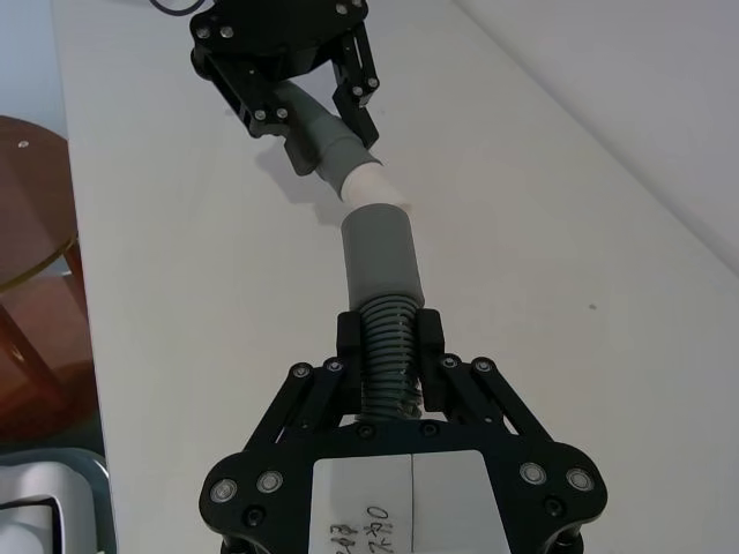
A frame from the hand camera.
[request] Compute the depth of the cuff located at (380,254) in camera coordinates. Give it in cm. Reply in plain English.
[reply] In this image, the depth of the cuff located at (380,254) is roughly 17.4 centimetres.
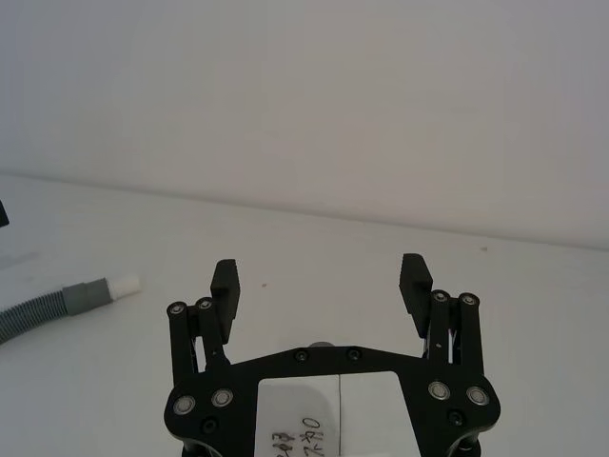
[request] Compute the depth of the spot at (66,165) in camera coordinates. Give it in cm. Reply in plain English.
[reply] In this image, the depth of the spot at (66,165) is roughly 53.7 centimetres.
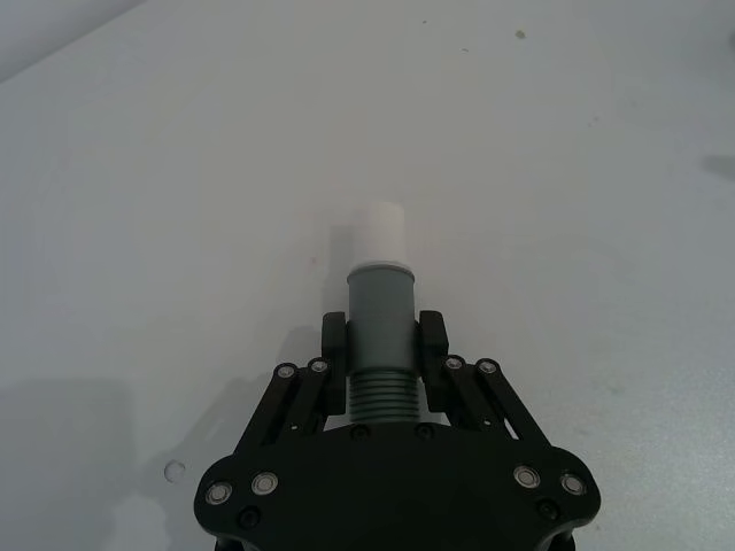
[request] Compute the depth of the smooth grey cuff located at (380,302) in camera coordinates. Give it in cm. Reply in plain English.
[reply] In this image, the depth of the smooth grey cuff located at (380,302) is roughly 15.9 centimetres.
